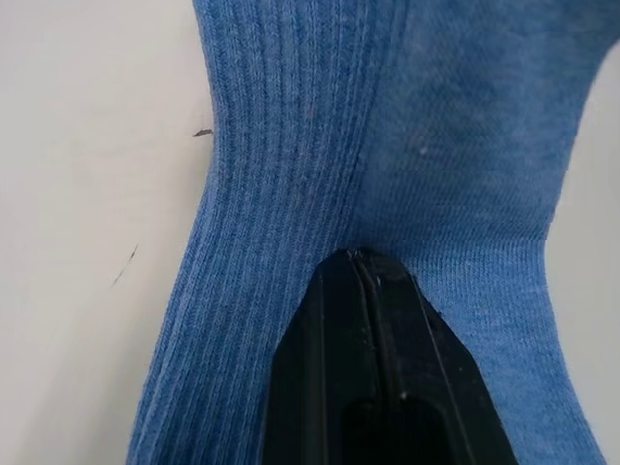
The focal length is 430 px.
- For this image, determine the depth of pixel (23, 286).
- about 101 mm
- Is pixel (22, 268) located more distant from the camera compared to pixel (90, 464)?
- yes
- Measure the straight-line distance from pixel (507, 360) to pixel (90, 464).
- about 82 mm
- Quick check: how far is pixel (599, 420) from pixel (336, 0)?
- about 93 mm
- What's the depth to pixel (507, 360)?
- about 89 mm
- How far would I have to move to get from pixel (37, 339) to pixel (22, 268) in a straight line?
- about 20 mm
